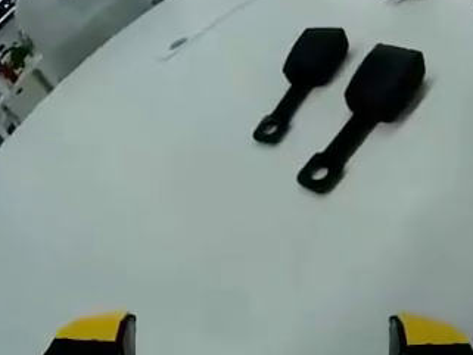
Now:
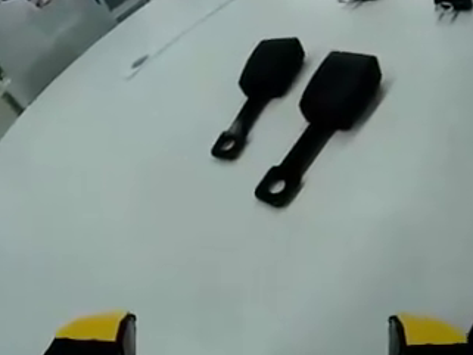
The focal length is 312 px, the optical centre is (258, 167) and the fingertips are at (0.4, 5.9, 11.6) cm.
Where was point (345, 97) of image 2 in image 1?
[389, 90]
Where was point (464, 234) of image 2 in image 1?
out of view
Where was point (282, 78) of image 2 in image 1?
[326, 67]
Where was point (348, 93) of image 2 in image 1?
[393, 86]
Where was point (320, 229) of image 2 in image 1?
[360, 218]
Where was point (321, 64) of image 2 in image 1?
[367, 55]
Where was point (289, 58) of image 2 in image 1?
[334, 48]
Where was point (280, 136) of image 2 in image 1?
[324, 124]
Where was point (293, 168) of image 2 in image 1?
[336, 156]
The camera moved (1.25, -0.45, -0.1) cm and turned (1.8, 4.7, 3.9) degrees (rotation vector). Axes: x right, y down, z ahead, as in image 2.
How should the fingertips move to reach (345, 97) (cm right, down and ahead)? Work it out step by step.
Same point in image 1: (389, 90)
Lens distortion: too large to triangulate
Depth ≈ 23.6 cm
Right of the camera ≈ 6.8 cm
Down from the camera ≈ -5.5 cm
Offset = (right, down, depth) - fingertips = (6.8, -5.5, 23.6) - (0.4, 5.9, 11.6) = (6.4, -11.4, 12.0) cm
Is that point where the fingertips would close? no
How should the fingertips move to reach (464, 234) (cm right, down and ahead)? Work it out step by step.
Same point in image 1: out of view, so can't triangulate
Depth ≈ 15.8 cm
Right of the camera ≈ 12.6 cm
Down from the camera ≈ 4.2 cm
Offset = (right, down, depth) - fingertips = (12.6, 4.2, 15.8) - (0.4, 5.9, 11.6) = (12.2, -1.7, 4.2) cm
Is that point where the fingertips would close? no
